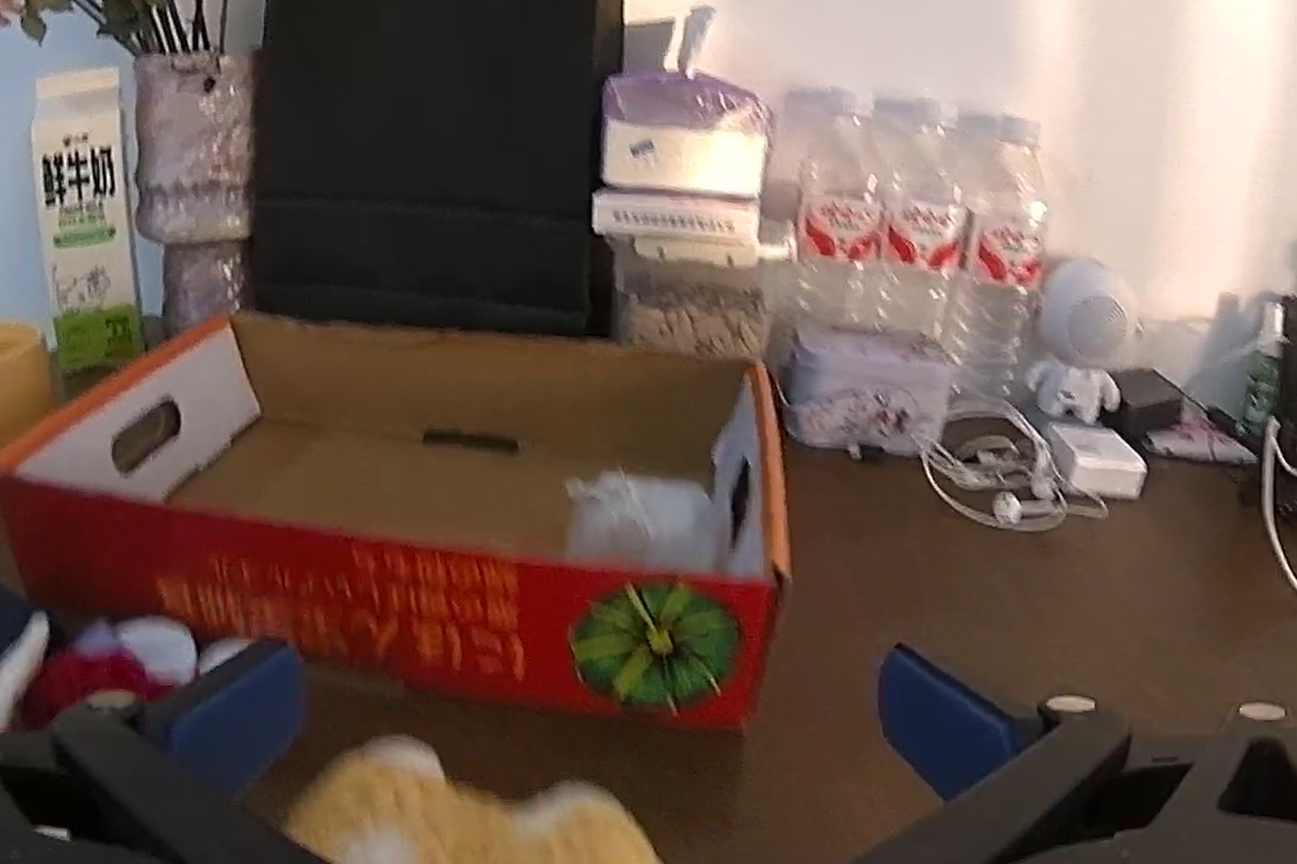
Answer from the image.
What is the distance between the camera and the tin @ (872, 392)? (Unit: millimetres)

Approximately 550 mm.

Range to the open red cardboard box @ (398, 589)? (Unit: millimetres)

I'd say 307 mm.

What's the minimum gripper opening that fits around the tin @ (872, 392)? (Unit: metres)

Close to 0.110 m.

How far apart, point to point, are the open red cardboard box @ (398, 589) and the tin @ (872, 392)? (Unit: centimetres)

Around 35.7 cm, point to point.

